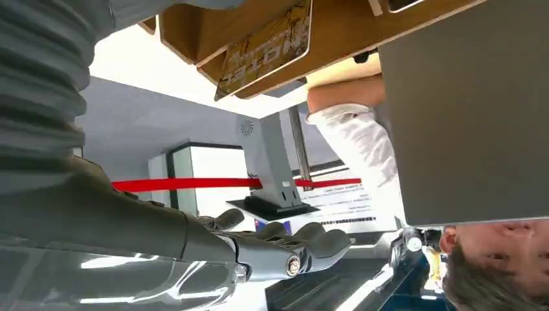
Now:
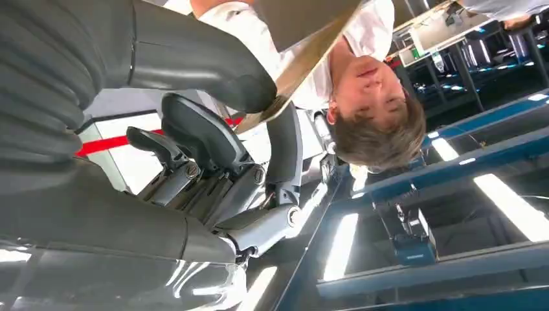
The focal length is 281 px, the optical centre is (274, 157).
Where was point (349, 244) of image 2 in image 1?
out of view
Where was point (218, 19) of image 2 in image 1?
[331, 118]
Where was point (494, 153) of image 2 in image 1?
out of view
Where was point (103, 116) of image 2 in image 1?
[199, 142]
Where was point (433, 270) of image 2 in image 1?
out of view
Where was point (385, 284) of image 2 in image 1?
out of view
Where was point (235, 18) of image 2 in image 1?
[350, 121]
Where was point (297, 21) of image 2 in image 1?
[443, 195]
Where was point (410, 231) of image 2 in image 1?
out of view
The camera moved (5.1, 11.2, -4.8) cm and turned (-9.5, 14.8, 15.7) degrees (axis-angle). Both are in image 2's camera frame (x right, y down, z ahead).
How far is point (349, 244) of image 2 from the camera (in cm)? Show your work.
In image 1: out of view, so can't triangulate
Depth: about 323.6 cm
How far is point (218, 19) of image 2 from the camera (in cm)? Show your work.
In image 1: (331, 118)
Lens distortion: small
Corrected for the turn = (331, 118) rotated by (9.5, -14.8, -15.7) degrees = (240, 66)
Disparity in y = 66 - 19 = 47 px
Pixels from centre = 66 - 157 = -91 px
Depth = (focal length * move down - pixels from centre * move ahead) / disparity = (281 * 11.2 - (-91) * (-4.8)) / 47 = (3147.2 - 436.8) / 47 = 2710.4 / 47 = 57.7 cm
